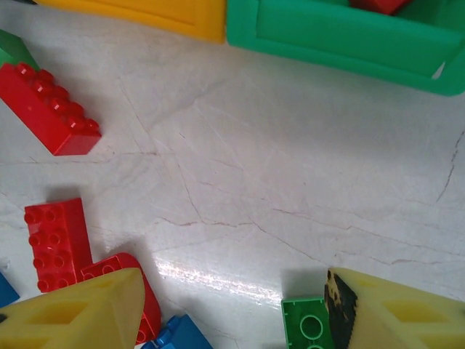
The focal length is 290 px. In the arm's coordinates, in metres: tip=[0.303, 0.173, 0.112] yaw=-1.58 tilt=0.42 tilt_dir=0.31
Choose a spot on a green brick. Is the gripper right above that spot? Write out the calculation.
Green brick: pixel (305, 323)
Where the gripper would land: (254, 219)
Offset right in the image ≈ 0.032 m
Offset up in the image ≈ -0.059 m
Image right, in the arm's axes = (cos(yaw), sin(yaw)) = (cos(-1.58), sin(-1.58)) = (-0.009, -1.000)
Image up, in the arm's axes = (-sin(yaw), cos(yaw)) = (1.000, -0.009)
Move = offset right × image right + offset up × image up = 0.032 × (-0.009, -1.000) + (-0.059) × (1.000, -0.009) = (-0.059, -0.031) m
New position = tip + move = (0.303, 0.173) + (-0.059, -0.031) = (0.244, 0.142) m
Distance to move = √((-0.059)² + (-0.031)²) = 0.067 m
Lined up (within 0.02 m)? 0.067 ≥ 0.02, so no
